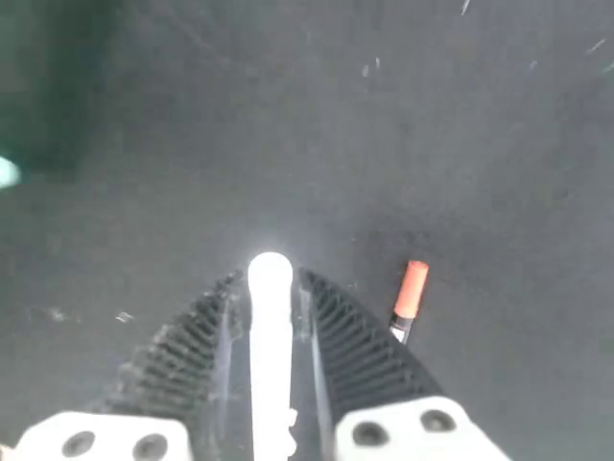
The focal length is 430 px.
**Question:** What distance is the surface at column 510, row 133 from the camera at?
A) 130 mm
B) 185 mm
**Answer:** B

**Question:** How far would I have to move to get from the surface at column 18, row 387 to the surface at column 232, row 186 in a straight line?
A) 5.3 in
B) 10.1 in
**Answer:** A

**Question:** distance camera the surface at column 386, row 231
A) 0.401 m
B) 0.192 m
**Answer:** B

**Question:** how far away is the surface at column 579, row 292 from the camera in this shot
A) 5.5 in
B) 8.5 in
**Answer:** B

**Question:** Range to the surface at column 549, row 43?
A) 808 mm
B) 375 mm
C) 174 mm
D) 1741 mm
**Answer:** C

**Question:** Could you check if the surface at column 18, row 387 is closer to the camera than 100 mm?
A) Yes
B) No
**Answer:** B

